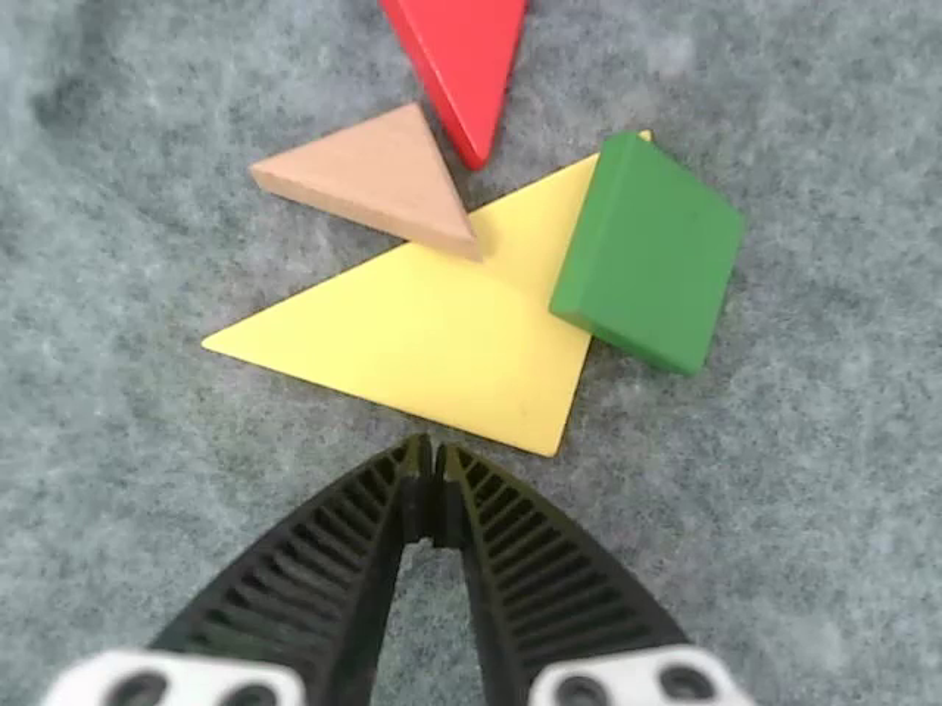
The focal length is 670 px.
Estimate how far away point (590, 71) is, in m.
0.136
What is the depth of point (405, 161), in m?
0.122
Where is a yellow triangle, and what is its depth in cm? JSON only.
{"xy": [427, 333], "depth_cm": 12.7}
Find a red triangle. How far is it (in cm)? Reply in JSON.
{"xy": [464, 52], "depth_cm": 12.8}
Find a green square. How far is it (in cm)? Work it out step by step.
Position in the image: (646, 253)
Opposite edges: (621, 347), (681, 167)
Size in pixels = √((681 - 621)² + (347 - 167)²) = 190 px
Physical size ≈ 3.6 cm
Depth = focal length · physical size / size in pixels = 670 · 3.6 / 190 = 12.7 cm
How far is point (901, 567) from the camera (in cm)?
14.0
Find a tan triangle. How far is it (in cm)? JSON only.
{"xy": [370, 178], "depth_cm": 12.2}
